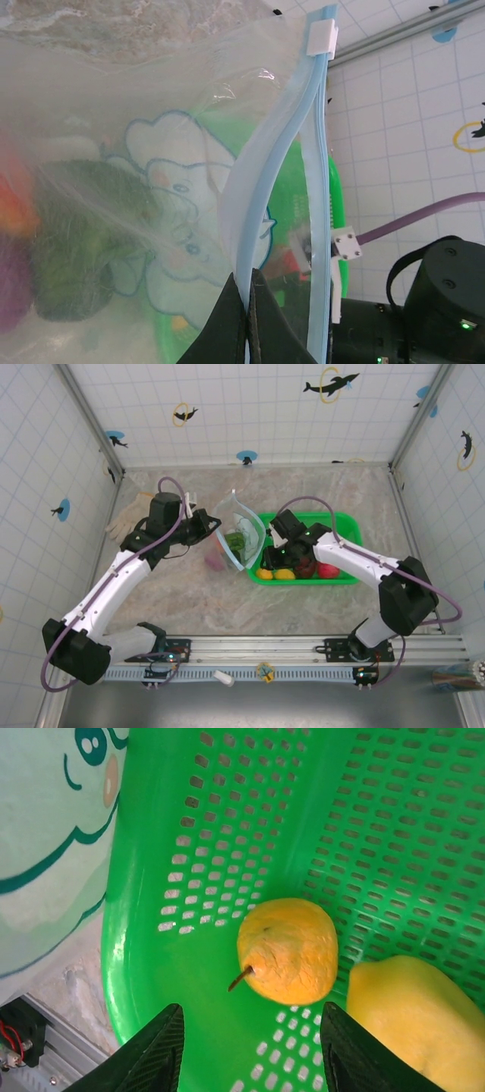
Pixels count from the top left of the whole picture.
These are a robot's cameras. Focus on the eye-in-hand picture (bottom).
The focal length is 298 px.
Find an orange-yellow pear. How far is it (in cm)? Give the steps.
Location: (288, 950)
Endpoints: (279, 1002), (297, 898)
Apparent size = √((297 − 279)² + (1002 − 898)²) = 106 px
Actual size ≈ 5.2 cm
Depth = focal length × actual size ÷ apparent size = 298 × 5.2 ÷ 106 = 14.6 cm
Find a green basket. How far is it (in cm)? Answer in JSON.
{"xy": [379, 826], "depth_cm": 15.3}
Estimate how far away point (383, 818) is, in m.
0.151
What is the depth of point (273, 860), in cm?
17.0
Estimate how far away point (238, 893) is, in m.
0.158
